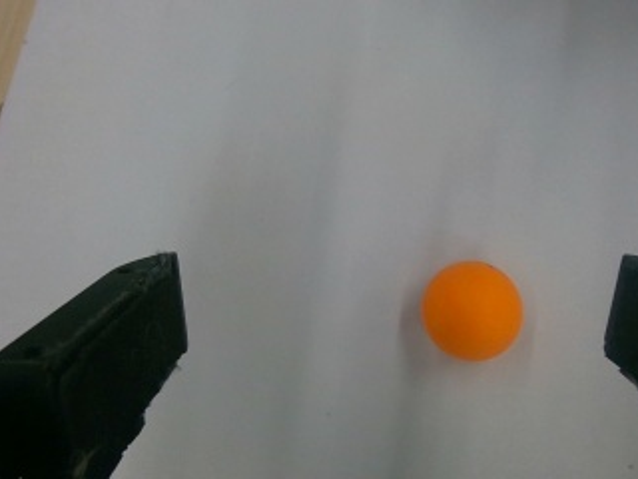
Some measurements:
The range from the camera to the ball at (473, 308) is 0.158m.
The surface at (537, 78) lies at roughly 0.206m from the camera.
The real-world distance between the surface at (605, 298) and the ball at (473, 308) is approximately 0.070m.
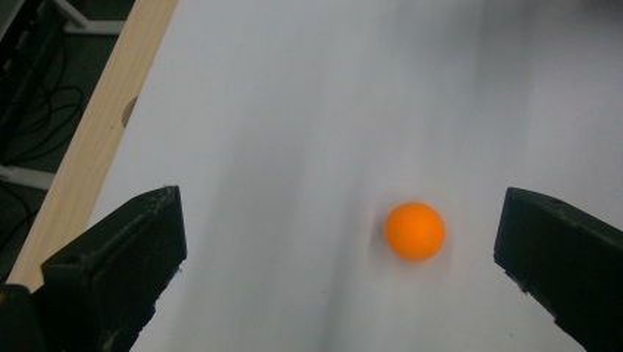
The range from the camera to the ball at (415, 232) is 0.205m.
The wooden strip at (88, 138) lies at roughly 0.377m from the camera.
The real-world distance between the ball at (415, 232) and the wooden strip at (88, 138) is approximately 0.383m.
